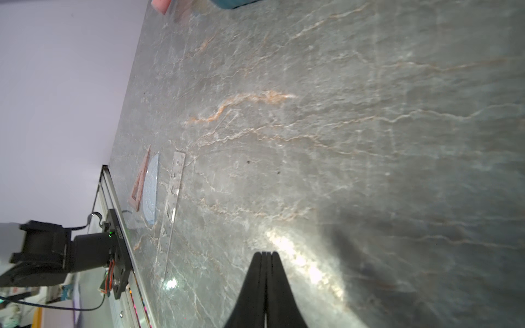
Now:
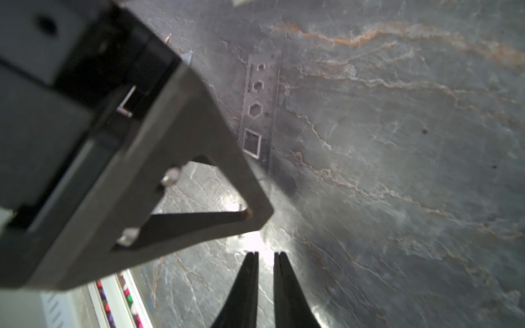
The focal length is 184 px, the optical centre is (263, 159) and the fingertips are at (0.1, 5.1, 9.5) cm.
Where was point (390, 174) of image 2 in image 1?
[239, 196]
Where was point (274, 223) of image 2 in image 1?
[198, 251]
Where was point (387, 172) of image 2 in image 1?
[237, 195]
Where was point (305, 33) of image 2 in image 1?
[197, 120]
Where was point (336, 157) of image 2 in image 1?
[217, 195]
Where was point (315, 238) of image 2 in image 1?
[215, 254]
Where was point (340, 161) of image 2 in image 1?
[219, 197]
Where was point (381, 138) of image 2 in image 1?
[232, 174]
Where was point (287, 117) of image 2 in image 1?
[196, 177]
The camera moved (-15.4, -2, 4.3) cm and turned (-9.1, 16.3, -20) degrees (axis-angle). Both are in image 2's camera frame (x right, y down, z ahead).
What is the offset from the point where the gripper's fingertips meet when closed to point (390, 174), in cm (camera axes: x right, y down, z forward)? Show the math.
Match in image 1: (239, 196)
Lens distortion: small
With the camera's turn undone = (239, 196) rotated by (9.1, -16.3, 20) degrees = (177, 148)
Disparity in x = 177 - 390 = -213 px
Pixels from centre = 177 - 263 = -86 px
Depth = (focal length * move right - pixels from centre * move ahead) / disparity = (184 * (-15.4) - (-86) * 4.3) / (-213) = (-2833.6 - (-369.8)) / (-213) = -2463.8 / (-213) = 11.6 cm
Right of the camera ≈ 8.1 cm
Down from the camera ≈ 0.8 cm
Offset = (right, down, depth) - fingertips = (8.1, 0.8, 11.6) - (0.1, 5.1, 9.5) = (8.0, -4.3, 2.1) cm
Between the fingers? no
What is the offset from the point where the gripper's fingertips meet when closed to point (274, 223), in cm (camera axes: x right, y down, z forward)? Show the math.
Match in image 1: (198, 251)
Lens distortion: small
With the camera's turn undone = (198, 251) rotated by (9.1, -16.3, 20) degrees = (110, 190)
Disparity in x = 110 - 274 = -164 px
Pixels from centre = 110 - 263 = -153 px
Depth = (focal length * move right - pixels from centre * move ahead) / disparity = (184 * (-15.4) - (-153) * 4.3) / (-164) = (-2833.6 - (-657.9)) / (-164) = -2175.7 / (-164) = 13.3 cm
Right of the camera ≈ 0.8 cm
Down from the camera ≈ 4.3 cm
Offset = (right, down, depth) - fingertips = (0.8, 4.3, 13.3) - (0.1, 5.1, 9.5) = (0.7, -0.8, 3.8) cm
Between the fingers? no
